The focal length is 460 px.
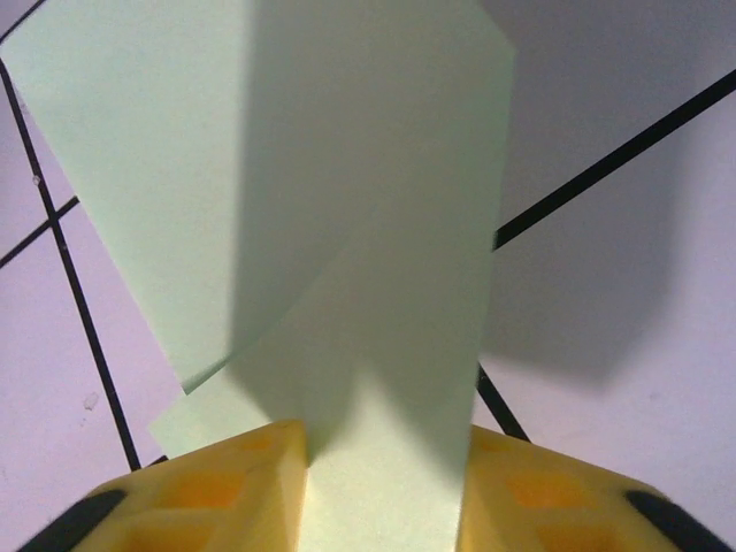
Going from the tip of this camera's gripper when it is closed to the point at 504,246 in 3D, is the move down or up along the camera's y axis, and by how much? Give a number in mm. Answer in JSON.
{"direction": "up", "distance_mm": 42}

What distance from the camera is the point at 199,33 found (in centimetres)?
15.7

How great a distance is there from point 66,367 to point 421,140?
136mm

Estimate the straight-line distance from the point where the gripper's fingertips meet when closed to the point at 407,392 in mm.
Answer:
13

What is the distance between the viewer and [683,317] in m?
0.10

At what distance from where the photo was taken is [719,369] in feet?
0.30

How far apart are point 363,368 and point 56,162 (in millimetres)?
151

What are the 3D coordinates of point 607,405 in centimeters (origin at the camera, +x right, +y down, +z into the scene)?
(5.2, 2.7, 9.7)

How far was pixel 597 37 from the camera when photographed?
0.11m

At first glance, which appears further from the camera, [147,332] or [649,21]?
[147,332]

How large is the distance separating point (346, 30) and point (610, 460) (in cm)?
13.1

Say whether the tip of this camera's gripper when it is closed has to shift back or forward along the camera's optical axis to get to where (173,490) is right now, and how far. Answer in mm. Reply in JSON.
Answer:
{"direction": "back", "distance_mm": 25}

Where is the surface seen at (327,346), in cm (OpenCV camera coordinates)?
(-0.9, 1.6, 10.8)

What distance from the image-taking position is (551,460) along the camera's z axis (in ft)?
0.24

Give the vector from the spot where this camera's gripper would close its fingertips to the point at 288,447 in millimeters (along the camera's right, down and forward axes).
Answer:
(-15, -4, -12)

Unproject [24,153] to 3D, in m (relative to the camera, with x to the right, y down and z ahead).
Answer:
(-0.136, -0.050, 0.179)

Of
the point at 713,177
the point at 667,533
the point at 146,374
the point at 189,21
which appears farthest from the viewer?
the point at 189,21

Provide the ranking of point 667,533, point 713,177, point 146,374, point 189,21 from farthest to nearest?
point 189,21 → point 146,374 → point 713,177 → point 667,533

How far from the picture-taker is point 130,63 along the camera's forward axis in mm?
167

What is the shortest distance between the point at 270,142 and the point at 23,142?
0.393 feet

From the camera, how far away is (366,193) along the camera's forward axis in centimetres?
11.9

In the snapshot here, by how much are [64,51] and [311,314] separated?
16.4 cm

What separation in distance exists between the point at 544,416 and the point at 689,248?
0.157 feet

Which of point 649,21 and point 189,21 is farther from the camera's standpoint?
point 189,21

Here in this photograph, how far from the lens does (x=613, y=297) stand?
100 mm

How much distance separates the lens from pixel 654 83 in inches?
4.17

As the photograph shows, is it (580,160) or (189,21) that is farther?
(189,21)
